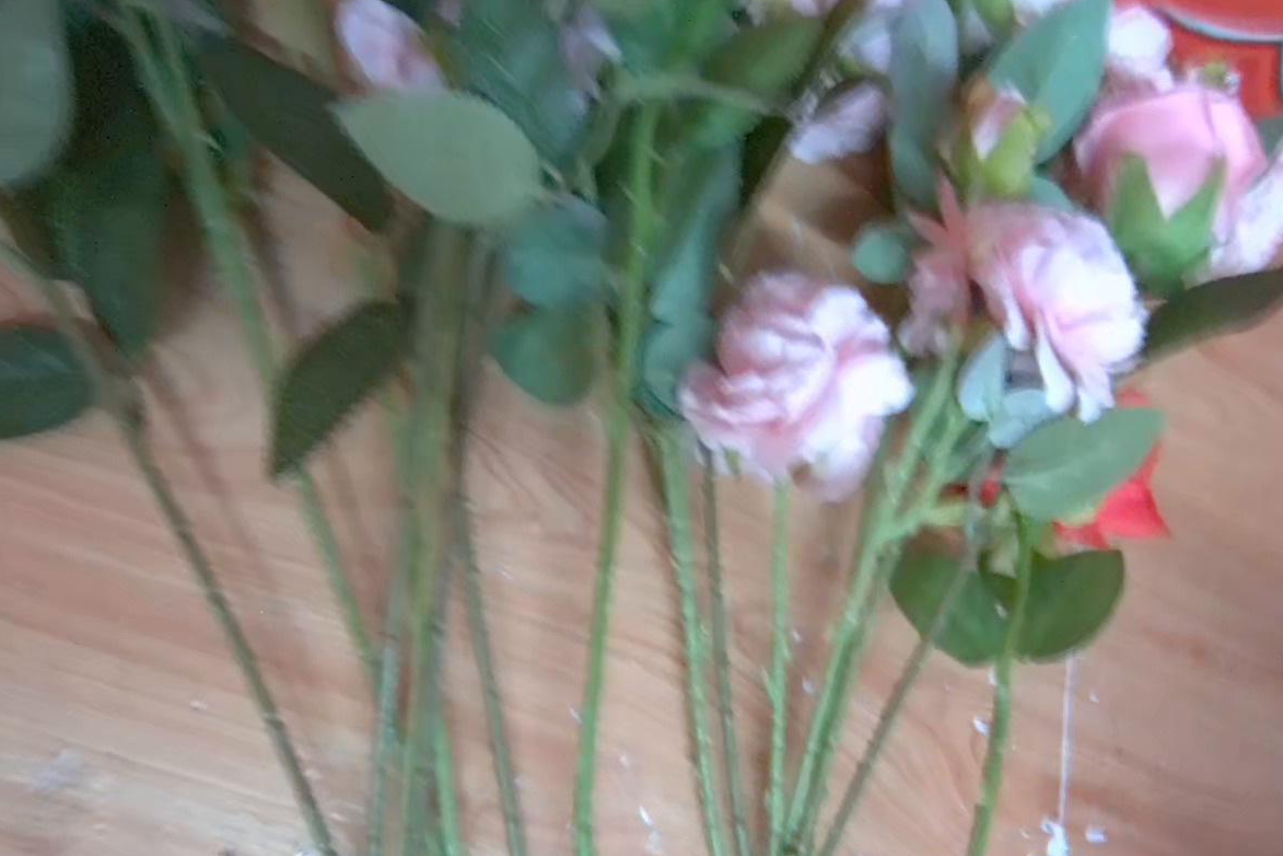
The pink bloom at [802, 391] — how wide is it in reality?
6.1 cm
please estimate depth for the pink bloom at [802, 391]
22.4 cm
